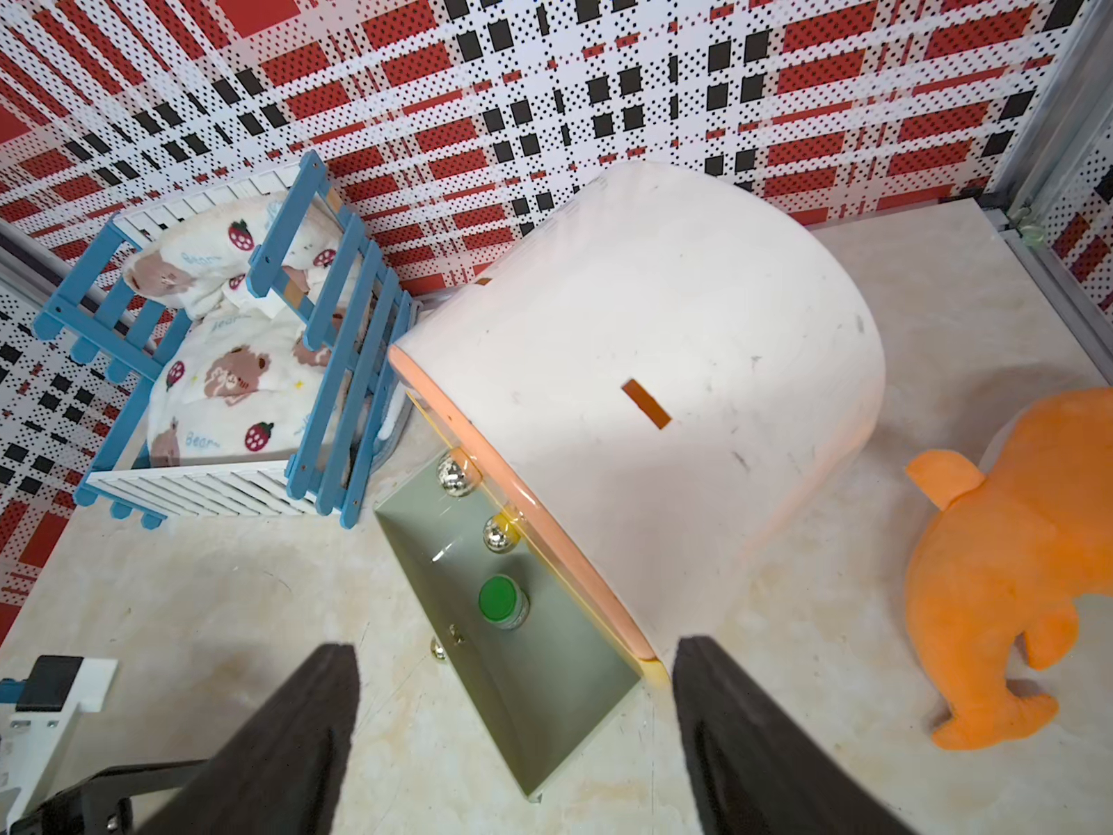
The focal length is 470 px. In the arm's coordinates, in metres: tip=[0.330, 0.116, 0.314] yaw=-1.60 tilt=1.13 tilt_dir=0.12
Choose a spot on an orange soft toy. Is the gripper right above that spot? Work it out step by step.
Orange soft toy: pixel (1064, 542)
Going straight down, the gripper lands at: (640, 757)
Error right in the picture ≈ 0.250 m
Error up in the picture ≈ 0.089 m
Picture right, in the arm's axes = (cos(yaw), sin(yaw)) = (cos(-1.60), sin(-1.60)) = (-0.029, -1.000)
Picture up, in the arm's axes = (-sin(yaw), cos(yaw)) = (1.000, -0.029)
Move = error right · picture right + error up · picture up = 0.250 · (-0.029, -1.000) + 0.089 · (1.000, -0.029) = (0.082, -0.253) m
Goal = tip + move = (0.330, 0.116) + (0.082, -0.253) = (0.412, -0.137) m
Distance to move = √(0.082² + (-0.253)²) = 0.266 m
Lined up (within 0.02 m)? 0.266 ≥ 0.02, so no
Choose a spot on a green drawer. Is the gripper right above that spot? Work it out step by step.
Green drawer: pixel (560, 694)
Going straight down, the gripper lands at: (640, 757)
Error right in the picture ≈ -0.054 m
Error up in the picture ≈ 0.037 m
Picture right, in the arm's axes = (cos(yaw), sin(yaw)) = (cos(-1.60), sin(-1.60)) = (-0.029, -1.000)
Picture up, in the arm's axes = (-sin(yaw), cos(yaw)) = (1.000, -0.029)
Move = error right · picture right + error up · picture up = -0.054 · (-0.029, -1.000) + 0.037 · (1.000, -0.029) = (0.039, 0.053) m
Goal = tip + move = (0.330, 0.116) + (0.039, 0.053) = (0.369, 0.169) m
Distance to move = √(0.039² + 0.053²) = 0.066 m
Lined up (within 0.02 m)? 0.066 ≥ 0.02, so no
